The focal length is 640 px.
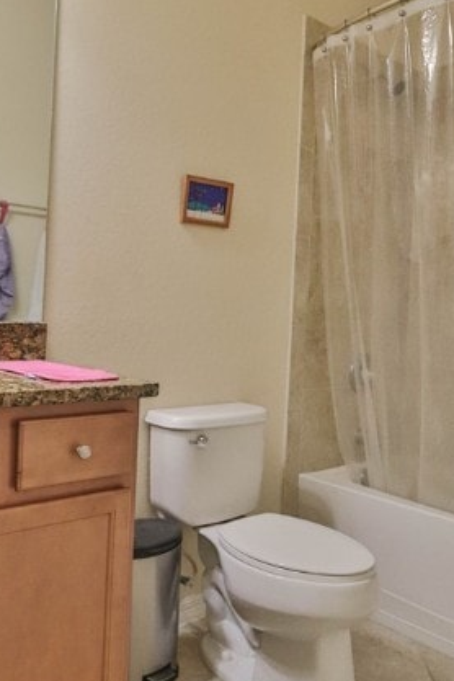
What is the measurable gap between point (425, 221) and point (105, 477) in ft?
4.49

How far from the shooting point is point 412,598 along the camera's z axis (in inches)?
83.2

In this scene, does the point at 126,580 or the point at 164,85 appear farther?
the point at 164,85

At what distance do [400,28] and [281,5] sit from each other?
42cm

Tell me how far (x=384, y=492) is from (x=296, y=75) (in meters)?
1.49

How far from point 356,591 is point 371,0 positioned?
7.19 ft

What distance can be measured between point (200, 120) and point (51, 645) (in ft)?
4.95

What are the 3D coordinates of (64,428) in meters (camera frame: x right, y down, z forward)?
(-0.30, 0.16, 1.18)

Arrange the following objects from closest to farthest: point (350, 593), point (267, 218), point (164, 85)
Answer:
point (350, 593)
point (164, 85)
point (267, 218)

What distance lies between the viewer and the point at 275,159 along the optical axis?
2237 mm

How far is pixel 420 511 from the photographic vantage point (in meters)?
2.07

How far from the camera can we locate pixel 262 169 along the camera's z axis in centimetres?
220

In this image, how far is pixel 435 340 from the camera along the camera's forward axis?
2.08 meters

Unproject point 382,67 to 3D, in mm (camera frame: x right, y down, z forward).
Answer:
(526, -927, 2136)

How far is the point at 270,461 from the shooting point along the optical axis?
7.63 feet

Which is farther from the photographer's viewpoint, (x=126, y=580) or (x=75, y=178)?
(x=75, y=178)

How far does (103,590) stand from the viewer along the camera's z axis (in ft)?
4.16

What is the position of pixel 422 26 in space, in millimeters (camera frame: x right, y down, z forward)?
(625, -1010, 2024)

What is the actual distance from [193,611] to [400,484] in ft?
2.62

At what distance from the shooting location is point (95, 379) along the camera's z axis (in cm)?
131

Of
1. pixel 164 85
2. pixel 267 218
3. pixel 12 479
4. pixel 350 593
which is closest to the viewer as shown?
pixel 12 479

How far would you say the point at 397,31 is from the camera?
2075 millimetres

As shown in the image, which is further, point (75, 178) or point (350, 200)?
point (350, 200)
